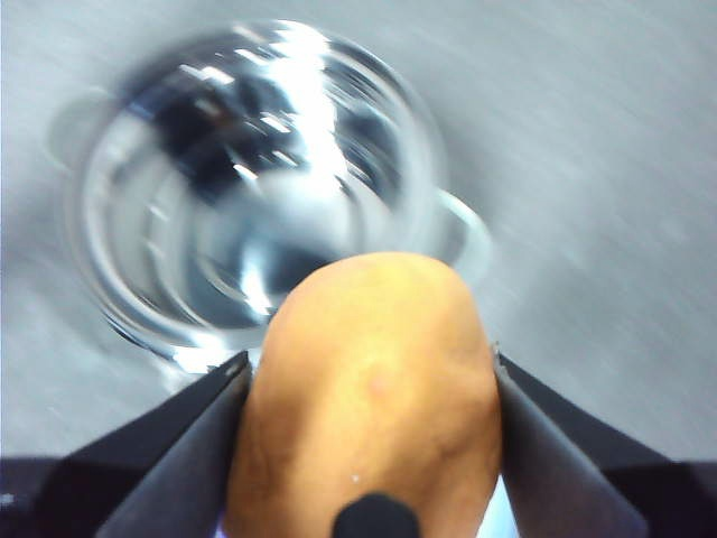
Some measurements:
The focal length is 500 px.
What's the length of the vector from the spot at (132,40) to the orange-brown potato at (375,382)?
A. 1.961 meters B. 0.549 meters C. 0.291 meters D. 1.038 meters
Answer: B
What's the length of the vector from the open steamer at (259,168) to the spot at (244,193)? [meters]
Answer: 0.025 meters
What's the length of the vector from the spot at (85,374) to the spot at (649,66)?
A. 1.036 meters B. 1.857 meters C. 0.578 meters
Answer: C
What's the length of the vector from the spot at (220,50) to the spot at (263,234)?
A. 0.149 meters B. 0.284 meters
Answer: A
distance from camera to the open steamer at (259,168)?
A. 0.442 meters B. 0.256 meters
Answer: A
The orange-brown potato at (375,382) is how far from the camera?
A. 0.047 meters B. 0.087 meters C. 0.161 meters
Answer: B
